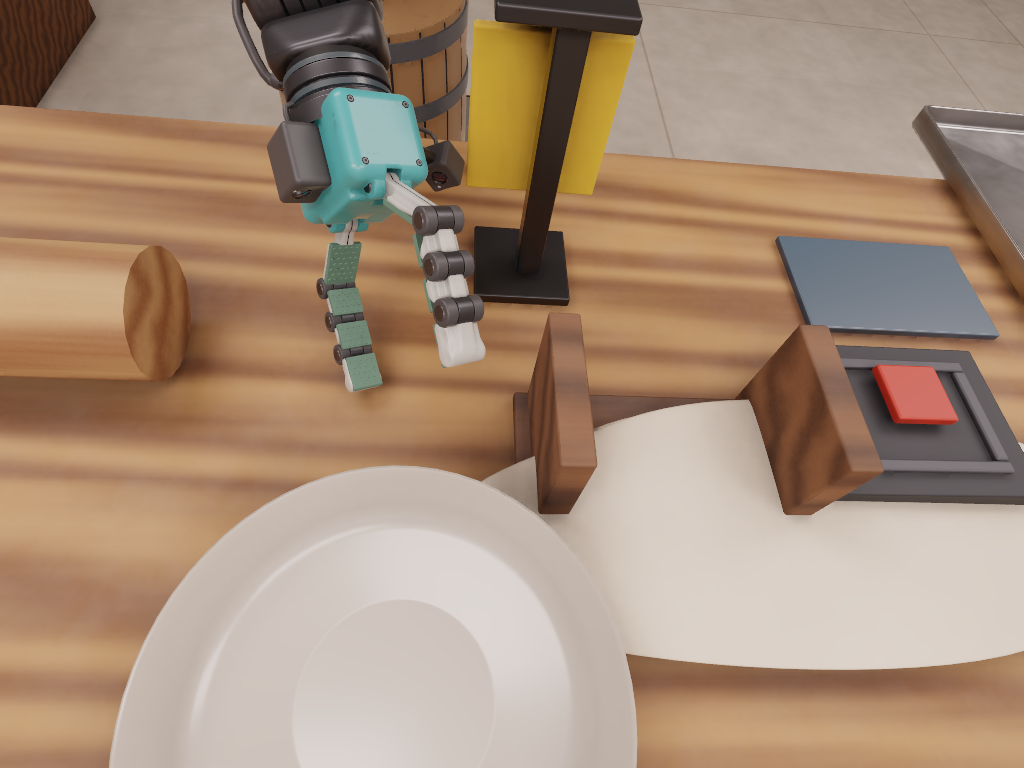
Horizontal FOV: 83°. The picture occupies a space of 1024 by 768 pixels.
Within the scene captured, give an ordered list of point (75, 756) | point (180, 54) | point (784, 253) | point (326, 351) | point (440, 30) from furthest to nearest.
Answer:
point (180, 54) > point (440, 30) > point (784, 253) > point (326, 351) > point (75, 756)

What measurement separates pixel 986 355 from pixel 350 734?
22.99 inches

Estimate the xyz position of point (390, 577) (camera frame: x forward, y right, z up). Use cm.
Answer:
(32.9, -6.9, -11.0)

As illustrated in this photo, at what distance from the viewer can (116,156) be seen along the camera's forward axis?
1.702ft

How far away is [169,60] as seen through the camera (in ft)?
6.72

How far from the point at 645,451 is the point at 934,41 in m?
3.53

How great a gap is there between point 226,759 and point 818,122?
2.73 meters

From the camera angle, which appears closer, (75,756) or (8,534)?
(75,756)

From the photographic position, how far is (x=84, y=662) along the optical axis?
0.32 meters

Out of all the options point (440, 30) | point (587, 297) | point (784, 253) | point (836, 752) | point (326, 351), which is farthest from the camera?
point (440, 30)

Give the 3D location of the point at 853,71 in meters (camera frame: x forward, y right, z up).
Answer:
(2.548, 1.510, 1.382)

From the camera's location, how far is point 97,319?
33.9cm

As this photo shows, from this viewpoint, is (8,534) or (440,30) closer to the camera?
(8,534)

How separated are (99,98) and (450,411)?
220.5 centimetres

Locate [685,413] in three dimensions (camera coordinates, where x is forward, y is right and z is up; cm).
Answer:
(40.7, 12.2, -2.1)

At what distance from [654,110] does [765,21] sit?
1.03m

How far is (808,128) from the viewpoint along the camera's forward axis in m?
2.27

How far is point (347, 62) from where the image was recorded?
0.32 m

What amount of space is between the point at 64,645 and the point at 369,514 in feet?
0.59

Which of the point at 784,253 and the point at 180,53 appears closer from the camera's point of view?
the point at 784,253

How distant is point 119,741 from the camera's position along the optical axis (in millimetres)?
262

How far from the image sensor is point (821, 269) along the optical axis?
0.53 metres

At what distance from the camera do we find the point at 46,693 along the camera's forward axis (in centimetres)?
30.6
